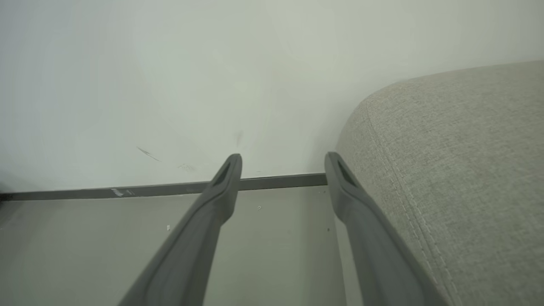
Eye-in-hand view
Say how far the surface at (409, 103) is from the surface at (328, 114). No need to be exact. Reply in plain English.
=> From the surface at (409, 103) to the surface at (328, 114) it is 8 inches.
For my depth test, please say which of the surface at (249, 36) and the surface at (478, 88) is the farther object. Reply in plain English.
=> Between the surface at (249, 36) and the surface at (478, 88), the one lying at greater depth is the surface at (249, 36).
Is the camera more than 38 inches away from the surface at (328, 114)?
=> Nope
